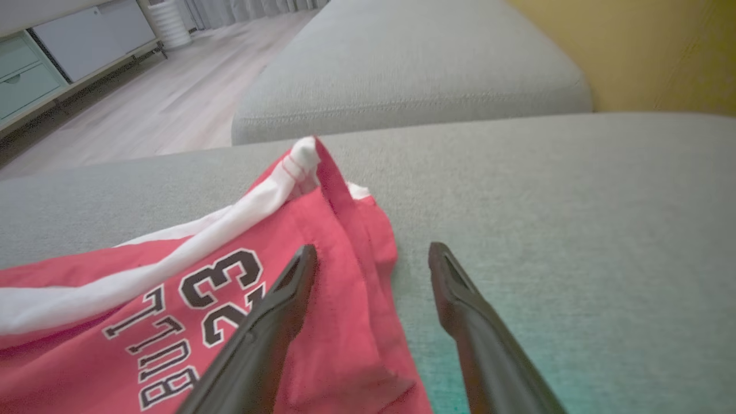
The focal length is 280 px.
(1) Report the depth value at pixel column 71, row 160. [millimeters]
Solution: 1269
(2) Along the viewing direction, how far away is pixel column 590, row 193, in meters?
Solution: 0.167
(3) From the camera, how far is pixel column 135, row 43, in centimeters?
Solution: 207.8
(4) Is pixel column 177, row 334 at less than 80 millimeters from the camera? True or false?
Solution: false
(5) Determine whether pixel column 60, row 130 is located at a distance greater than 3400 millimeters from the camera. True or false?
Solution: false
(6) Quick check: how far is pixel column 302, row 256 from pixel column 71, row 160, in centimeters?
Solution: 183.7
